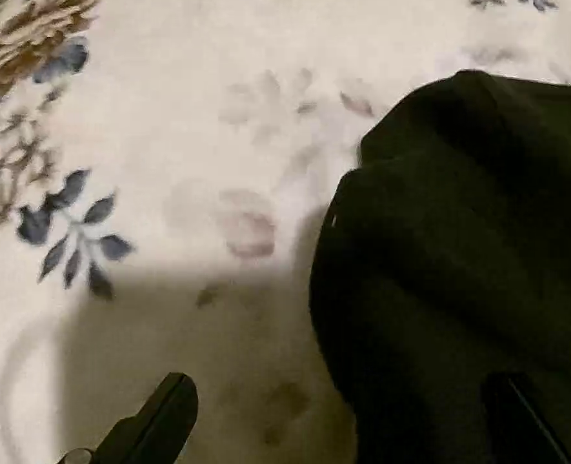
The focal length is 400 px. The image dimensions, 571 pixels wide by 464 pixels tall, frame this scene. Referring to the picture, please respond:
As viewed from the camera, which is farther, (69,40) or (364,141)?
(69,40)

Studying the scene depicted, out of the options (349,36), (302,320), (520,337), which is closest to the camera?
(520,337)

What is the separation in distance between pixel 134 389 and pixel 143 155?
0.115 metres

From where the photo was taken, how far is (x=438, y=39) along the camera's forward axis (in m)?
0.198

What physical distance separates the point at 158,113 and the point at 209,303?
112 millimetres

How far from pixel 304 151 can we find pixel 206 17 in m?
0.139

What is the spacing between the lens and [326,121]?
18.5cm

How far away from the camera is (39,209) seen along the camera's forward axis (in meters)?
0.199

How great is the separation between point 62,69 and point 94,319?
200 millimetres

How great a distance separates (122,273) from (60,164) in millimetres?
91

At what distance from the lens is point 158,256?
174mm

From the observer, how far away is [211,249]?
0.172m

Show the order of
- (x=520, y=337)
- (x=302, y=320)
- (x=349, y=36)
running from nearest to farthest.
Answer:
(x=520, y=337) → (x=302, y=320) → (x=349, y=36)

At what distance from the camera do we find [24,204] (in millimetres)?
203

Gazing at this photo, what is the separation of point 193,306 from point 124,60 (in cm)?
17.8

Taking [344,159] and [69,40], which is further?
[69,40]

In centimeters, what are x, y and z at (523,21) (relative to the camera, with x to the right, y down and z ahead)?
(15.0, -14.5, 19.9)

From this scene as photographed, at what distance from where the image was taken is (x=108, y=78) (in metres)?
0.230

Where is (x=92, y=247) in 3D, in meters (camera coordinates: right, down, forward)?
(-0.098, 0.006, 0.182)

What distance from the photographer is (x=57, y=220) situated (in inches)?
7.58

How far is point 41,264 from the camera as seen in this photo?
18.5 cm

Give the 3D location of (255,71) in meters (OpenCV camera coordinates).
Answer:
(-0.019, -0.088, 0.205)

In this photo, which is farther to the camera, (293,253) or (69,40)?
(69,40)
